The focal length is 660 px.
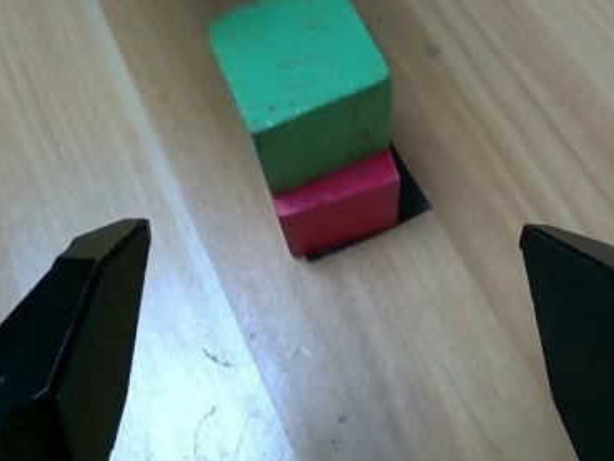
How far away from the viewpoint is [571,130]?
253mm

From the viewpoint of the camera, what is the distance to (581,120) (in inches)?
9.99

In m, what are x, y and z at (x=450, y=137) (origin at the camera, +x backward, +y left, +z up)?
(-0.257, -0.055, 0.036)

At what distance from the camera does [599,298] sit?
0.337 ft

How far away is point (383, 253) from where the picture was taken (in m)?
0.242

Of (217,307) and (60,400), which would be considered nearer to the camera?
(60,400)

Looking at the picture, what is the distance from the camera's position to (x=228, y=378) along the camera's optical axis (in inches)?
9.03

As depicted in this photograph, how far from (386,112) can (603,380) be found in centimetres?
11.0

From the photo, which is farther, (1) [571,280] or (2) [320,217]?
(2) [320,217]

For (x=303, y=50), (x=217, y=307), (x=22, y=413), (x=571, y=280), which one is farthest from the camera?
(x=217, y=307)

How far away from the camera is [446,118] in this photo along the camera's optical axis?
10.22 inches

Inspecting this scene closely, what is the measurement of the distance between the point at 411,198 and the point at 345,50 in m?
0.083

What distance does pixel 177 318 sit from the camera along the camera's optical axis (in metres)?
0.239

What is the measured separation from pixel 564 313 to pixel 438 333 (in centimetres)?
11.7

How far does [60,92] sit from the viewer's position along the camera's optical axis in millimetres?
281

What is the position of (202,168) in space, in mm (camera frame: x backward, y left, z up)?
(-262, 42, 25)

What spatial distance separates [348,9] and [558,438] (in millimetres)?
148

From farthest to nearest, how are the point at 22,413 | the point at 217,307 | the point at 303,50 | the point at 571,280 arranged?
the point at 217,307, the point at 303,50, the point at 571,280, the point at 22,413

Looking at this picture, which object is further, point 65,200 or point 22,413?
point 65,200

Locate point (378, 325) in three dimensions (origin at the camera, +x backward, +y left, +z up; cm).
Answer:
(-23.2, -2.5, -3.3)

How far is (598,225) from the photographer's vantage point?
238 millimetres

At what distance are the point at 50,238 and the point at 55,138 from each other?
0.150 ft
